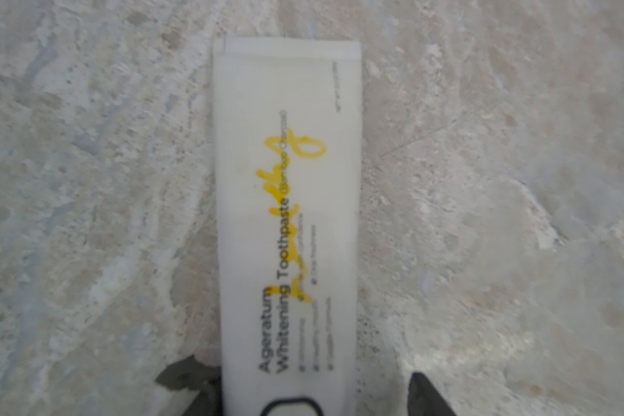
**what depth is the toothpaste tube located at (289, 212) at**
about 8.7 cm

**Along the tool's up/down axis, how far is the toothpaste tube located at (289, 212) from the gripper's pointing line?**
4.4 cm up

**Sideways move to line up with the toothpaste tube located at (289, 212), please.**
0.9 cm left

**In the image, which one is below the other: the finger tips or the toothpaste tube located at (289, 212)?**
the finger tips

